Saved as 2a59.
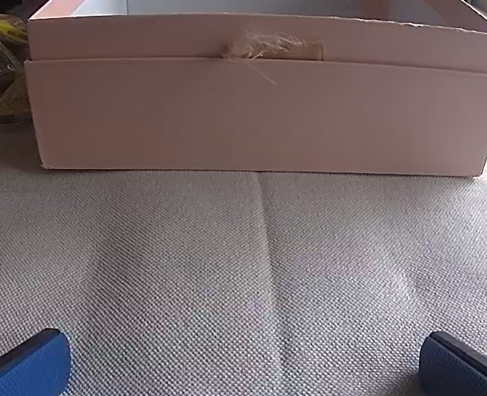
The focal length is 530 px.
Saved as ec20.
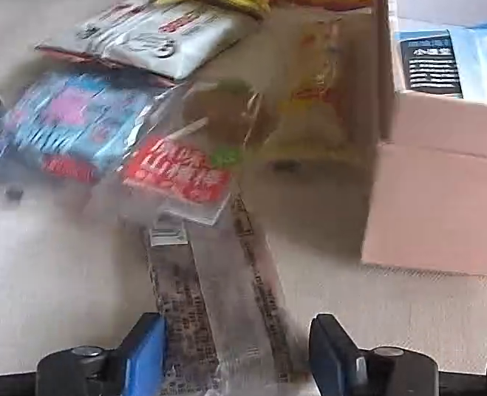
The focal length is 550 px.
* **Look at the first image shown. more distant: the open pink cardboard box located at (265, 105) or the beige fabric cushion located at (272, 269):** the open pink cardboard box
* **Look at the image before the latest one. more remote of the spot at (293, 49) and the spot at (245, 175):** the spot at (245, 175)
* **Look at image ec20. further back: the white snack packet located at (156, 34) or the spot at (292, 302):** the white snack packet located at (156, 34)
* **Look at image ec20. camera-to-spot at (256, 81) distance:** 27.6 centimeters
